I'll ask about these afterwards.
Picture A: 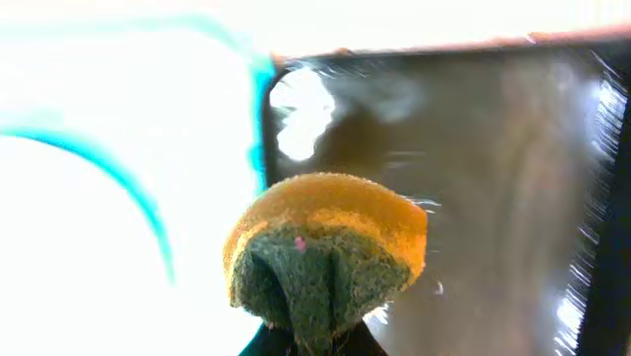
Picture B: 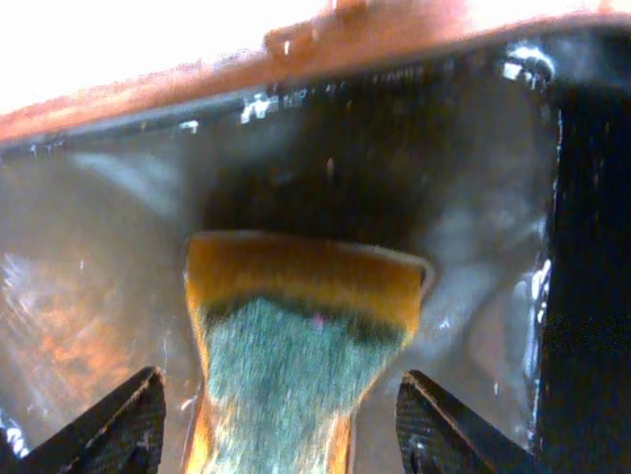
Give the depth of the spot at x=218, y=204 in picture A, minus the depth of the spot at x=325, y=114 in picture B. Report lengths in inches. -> 4.1 inches
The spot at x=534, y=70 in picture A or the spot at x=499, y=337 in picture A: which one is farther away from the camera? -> The spot at x=499, y=337 in picture A
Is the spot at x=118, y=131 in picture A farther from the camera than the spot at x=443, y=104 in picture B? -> Yes
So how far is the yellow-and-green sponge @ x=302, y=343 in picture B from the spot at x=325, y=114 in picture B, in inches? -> About 2.0 inches
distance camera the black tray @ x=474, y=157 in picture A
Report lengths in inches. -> About 7.0 inches
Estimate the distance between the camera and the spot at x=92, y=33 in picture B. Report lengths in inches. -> About 3.5 inches
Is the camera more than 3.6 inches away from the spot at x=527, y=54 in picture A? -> Yes
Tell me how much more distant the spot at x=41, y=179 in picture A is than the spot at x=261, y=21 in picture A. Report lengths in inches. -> About 1.4 inches
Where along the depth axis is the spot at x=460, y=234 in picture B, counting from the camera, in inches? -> About 4.2 inches
